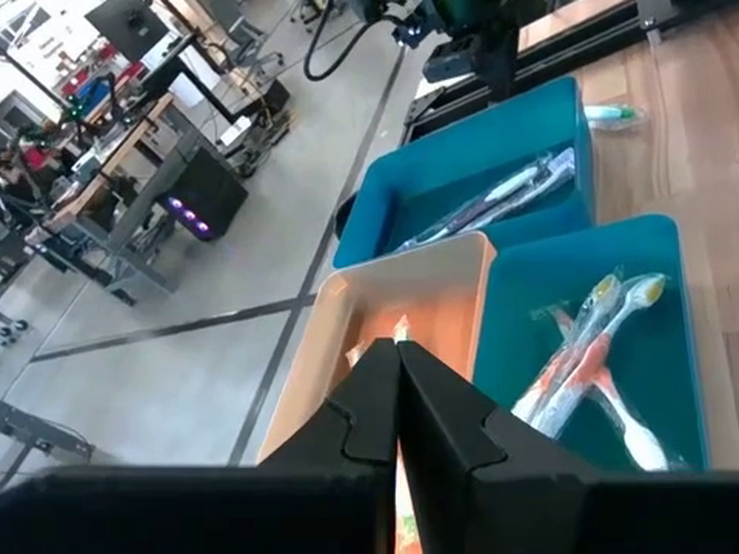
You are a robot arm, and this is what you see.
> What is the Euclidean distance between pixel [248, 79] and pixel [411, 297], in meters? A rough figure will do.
It comes to 4.98 meters.
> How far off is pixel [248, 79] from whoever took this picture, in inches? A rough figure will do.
I'd estimate 193 inches.
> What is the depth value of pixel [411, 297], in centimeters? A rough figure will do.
About 51 centimeters from the camera.
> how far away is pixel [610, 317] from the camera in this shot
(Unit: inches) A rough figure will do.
13 inches, roughly.
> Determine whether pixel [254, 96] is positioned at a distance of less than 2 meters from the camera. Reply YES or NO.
NO
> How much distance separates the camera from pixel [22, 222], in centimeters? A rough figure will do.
Close to 341 centimeters.
